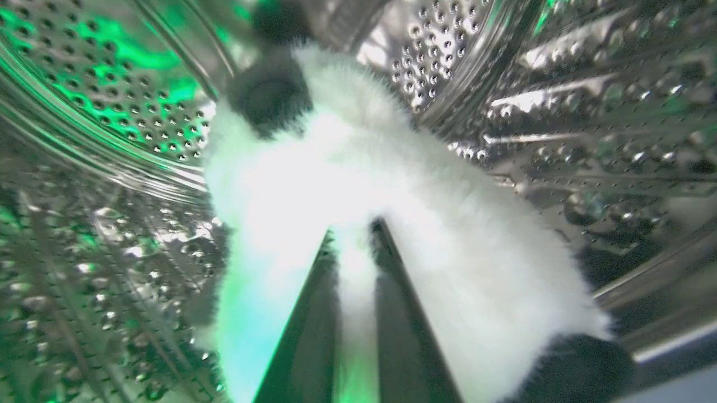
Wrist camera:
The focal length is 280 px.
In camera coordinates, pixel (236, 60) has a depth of 26 centimetres.
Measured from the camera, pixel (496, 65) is 30 centimetres away.
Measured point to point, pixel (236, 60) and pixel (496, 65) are 27 centimetres apart.
